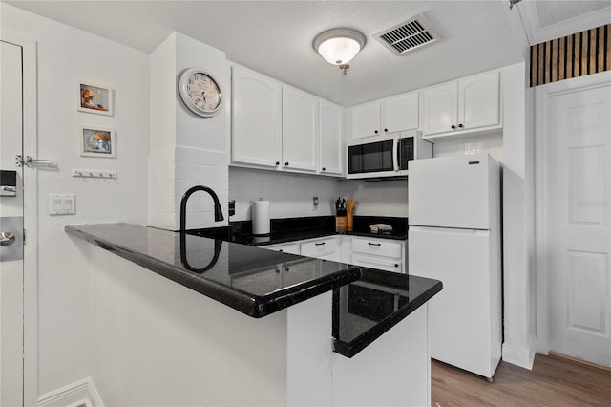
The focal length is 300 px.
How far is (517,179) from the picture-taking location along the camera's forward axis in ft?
7.60

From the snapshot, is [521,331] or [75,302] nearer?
[75,302]

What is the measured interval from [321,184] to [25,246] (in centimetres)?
264

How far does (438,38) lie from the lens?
6.50ft

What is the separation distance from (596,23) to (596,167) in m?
1.05

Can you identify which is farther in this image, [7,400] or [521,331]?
[521,331]

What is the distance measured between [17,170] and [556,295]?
12.4 ft

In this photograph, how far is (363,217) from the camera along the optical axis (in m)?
3.57

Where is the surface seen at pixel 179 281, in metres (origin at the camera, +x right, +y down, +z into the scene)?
(-0.29, 0.18, 0.68)

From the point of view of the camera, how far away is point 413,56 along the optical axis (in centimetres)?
223

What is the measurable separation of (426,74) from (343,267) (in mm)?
2398

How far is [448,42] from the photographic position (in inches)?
80.5

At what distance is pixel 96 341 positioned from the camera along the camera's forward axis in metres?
1.80

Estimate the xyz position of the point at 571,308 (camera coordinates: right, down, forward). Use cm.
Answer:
(210, 83, 239)

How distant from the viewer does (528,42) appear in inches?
94.8

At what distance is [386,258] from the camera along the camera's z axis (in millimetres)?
2779

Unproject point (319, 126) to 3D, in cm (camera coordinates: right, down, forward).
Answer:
(14, -78, 308)

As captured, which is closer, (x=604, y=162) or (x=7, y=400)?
(x=7, y=400)

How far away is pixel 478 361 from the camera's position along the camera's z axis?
6.85 feet

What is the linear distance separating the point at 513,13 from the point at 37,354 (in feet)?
11.6

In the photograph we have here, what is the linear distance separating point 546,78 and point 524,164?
761 mm
